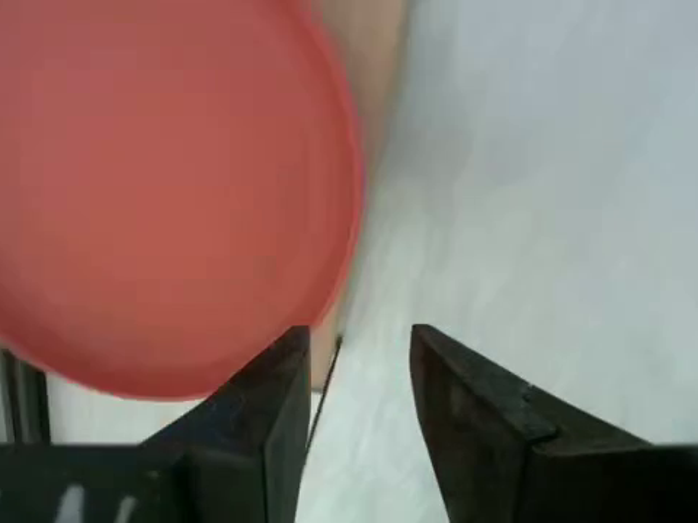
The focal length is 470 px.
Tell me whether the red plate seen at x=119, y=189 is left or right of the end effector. left
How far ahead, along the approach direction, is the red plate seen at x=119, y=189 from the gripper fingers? 11.5 centimeters
